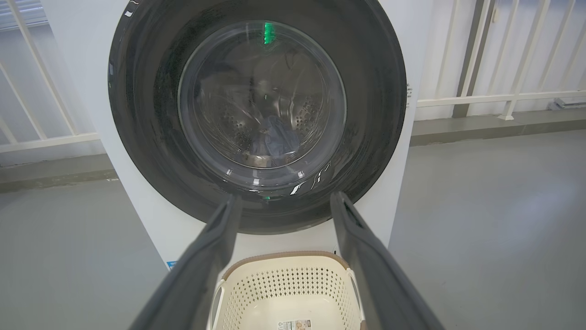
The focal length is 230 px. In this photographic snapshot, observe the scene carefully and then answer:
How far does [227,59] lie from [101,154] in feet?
3.980

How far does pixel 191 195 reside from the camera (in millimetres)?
419

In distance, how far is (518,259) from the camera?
586mm

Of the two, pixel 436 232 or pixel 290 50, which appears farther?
pixel 436 232

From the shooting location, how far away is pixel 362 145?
15.87 inches

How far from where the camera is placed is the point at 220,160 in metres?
0.452

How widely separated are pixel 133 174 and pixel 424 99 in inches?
59.37

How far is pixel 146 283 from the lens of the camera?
0.631 meters

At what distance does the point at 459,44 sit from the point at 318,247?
1.386 meters

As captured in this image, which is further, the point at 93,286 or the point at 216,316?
the point at 93,286

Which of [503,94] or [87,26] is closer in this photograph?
[87,26]

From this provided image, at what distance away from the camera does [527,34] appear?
3.529ft

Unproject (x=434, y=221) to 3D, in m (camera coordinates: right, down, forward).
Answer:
(0.492, 0.211, 0.753)

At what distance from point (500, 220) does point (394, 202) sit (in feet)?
1.701

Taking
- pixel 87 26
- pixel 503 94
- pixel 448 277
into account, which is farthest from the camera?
pixel 503 94

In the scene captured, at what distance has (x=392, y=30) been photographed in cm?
32.0

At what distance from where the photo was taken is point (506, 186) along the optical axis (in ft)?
2.916

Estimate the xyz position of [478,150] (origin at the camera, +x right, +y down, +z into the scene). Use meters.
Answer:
(1.026, -0.053, 1.187)

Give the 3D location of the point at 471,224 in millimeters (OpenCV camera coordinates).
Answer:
(603, 216, 725)

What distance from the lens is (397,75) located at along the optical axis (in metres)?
0.341

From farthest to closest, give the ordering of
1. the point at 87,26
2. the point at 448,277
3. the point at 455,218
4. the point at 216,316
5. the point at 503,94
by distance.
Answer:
the point at 503,94, the point at 455,218, the point at 448,277, the point at 216,316, the point at 87,26

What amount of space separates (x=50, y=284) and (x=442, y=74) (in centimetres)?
196.8

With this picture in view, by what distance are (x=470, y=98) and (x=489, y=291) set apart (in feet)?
3.912
